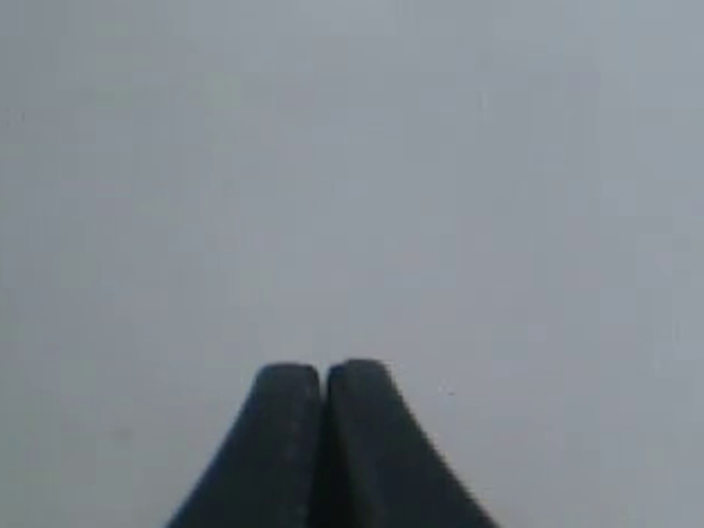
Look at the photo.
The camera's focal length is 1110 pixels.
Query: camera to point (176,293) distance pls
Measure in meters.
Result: 0.71
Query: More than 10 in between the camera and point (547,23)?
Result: yes
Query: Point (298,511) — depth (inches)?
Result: 4
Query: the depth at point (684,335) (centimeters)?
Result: 62
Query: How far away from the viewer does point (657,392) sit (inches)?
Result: 25
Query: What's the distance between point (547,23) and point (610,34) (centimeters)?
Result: 3
